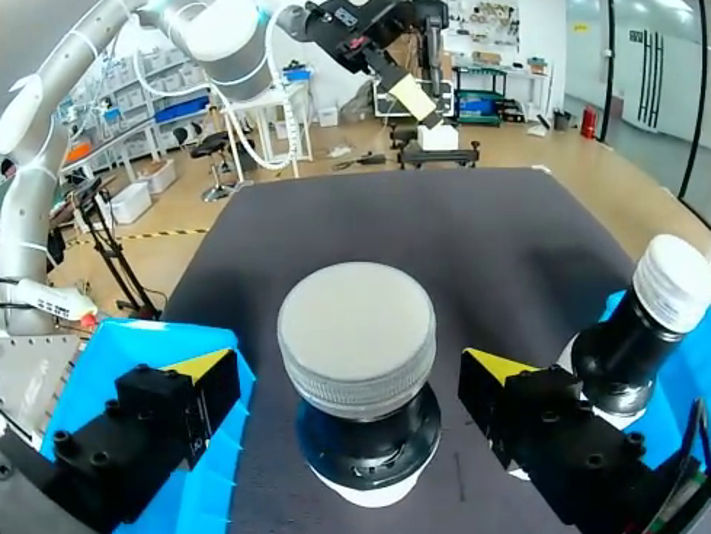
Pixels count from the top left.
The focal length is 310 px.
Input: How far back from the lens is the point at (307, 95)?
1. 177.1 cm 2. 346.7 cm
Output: 2. 346.7 cm
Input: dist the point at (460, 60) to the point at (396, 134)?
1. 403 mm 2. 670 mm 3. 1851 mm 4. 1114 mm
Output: 3. 1851 mm
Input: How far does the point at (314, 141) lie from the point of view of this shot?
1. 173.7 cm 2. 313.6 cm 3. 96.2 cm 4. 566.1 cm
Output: 2. 313.6 cm
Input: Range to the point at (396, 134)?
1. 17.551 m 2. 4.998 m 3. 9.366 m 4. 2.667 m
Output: 4. 2.667 m
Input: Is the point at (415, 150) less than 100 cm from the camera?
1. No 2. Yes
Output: 1. No
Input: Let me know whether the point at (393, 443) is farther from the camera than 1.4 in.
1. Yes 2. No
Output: 1. Yes
